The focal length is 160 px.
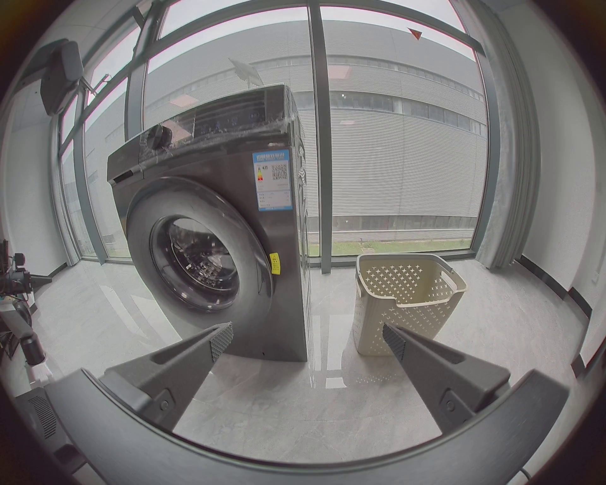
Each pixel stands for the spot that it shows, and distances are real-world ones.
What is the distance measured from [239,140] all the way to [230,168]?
5.3 centimetres

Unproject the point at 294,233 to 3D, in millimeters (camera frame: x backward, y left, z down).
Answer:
(-329, 17, -16)

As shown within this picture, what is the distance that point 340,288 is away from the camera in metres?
0.974

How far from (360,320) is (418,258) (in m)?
0.366

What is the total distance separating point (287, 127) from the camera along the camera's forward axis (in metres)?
0.243

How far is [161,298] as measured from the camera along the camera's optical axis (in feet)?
1.505

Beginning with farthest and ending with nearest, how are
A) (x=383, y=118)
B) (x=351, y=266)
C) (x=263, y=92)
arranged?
(x=351, y=266)
(x=383, y=118)
(x=263, y=92)

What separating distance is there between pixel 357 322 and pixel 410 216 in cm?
87.8

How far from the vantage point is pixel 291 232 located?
0.328 metres

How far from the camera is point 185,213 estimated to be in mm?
330

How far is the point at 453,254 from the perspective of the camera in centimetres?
114.7

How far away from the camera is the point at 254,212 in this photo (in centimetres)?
31.4

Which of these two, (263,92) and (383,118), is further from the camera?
(383,118)

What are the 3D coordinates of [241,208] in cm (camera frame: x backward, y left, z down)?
(-31.3, 12.4, -6.7)

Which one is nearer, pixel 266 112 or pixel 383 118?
pixel 266 112

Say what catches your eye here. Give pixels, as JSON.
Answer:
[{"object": "cream perforated plastic laundry basket", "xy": [404, 303]}, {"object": "pale grey marbled floor", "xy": [316, 410]}, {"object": "dark grey front-loading washing machine", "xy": [208, 253]}]

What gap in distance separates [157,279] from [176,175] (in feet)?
1.213

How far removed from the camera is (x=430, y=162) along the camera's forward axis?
86.3 cm
